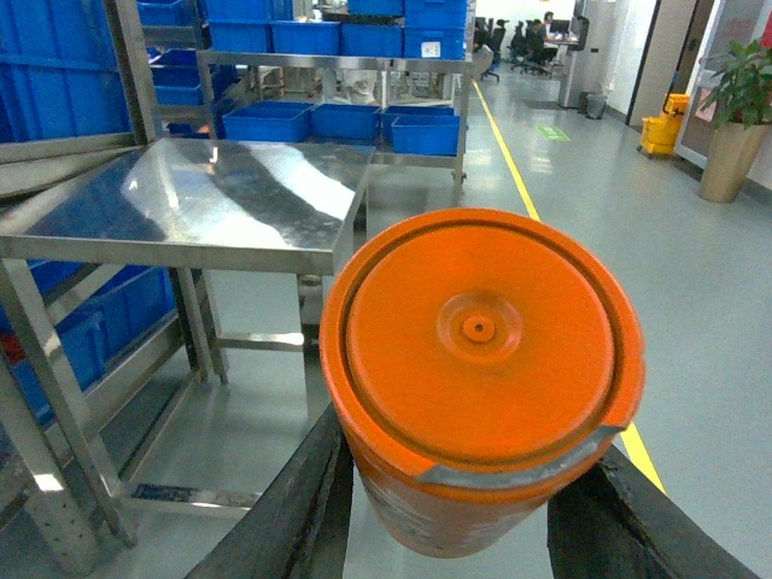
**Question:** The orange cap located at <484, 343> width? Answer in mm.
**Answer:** Roughly 44 mm.

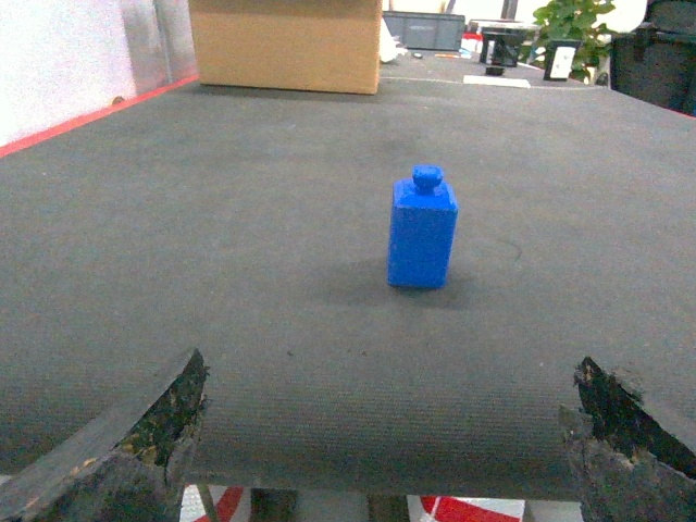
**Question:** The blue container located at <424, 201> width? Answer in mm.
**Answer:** Roughly 46 mm.

